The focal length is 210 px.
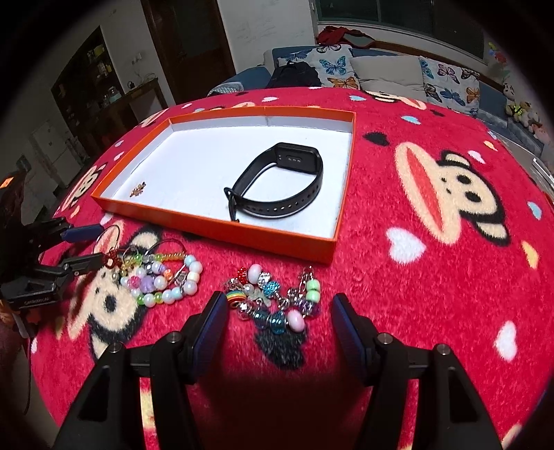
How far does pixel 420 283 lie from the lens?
11.6 centimetres

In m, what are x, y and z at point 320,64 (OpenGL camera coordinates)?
(0.312, 1.296, -1.153)

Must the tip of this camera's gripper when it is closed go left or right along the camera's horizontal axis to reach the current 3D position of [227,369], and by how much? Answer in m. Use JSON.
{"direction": "left", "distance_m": 0.030}

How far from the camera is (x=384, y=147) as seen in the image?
206mm

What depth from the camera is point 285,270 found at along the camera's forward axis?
140 millimetres

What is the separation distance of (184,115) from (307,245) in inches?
12.14

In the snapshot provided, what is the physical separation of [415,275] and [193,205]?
191mm

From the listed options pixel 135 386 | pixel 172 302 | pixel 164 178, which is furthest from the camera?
pixel 164 178

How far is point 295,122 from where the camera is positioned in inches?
9.46

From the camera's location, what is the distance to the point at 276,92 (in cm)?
36.7

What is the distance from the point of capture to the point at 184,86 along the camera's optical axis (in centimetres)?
180.7

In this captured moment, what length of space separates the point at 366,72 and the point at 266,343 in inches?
69.44

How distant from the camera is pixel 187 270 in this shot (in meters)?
0.146

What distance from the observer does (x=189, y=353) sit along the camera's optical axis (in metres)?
0.068

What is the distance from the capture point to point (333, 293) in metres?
0.125

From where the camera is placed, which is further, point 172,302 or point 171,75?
point 171,75

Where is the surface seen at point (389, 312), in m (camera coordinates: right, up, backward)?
(0.067, -0.044, -0.111)

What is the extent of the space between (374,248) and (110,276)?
0.746 feet

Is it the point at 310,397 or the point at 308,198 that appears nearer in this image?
the point at 310,397

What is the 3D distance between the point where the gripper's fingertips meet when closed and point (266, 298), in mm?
8

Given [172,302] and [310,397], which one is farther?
[172,302]

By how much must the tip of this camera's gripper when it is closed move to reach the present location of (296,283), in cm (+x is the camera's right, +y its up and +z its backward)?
(1.1, 0.9, -0.4)

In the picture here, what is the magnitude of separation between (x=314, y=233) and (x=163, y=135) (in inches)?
12.12

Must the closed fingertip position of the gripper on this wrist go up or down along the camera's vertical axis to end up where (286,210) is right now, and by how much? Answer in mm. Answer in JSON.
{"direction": "up", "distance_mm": 58}

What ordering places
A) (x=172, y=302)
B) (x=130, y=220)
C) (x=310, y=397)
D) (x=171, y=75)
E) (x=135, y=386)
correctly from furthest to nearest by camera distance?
(x=171, y=75), (x=130, y=220), (x=172, y=302), (x=310, y=397), (x=135, y=386)

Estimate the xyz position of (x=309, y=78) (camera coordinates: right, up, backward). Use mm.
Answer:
(208, 1054, -1089)

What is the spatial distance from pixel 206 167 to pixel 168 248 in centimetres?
10.5
